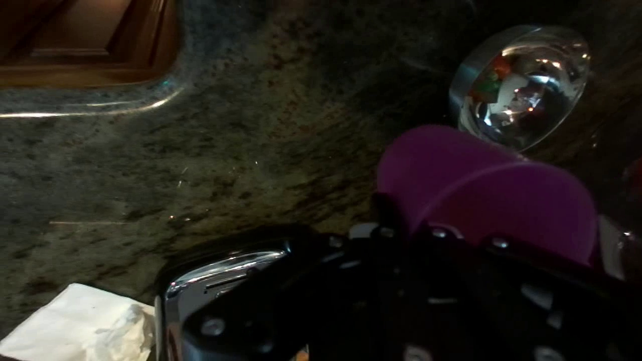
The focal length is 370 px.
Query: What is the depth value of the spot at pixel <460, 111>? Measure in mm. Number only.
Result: 329
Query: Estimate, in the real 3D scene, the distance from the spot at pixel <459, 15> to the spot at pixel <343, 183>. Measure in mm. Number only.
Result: 194
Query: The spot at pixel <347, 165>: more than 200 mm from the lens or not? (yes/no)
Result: yes
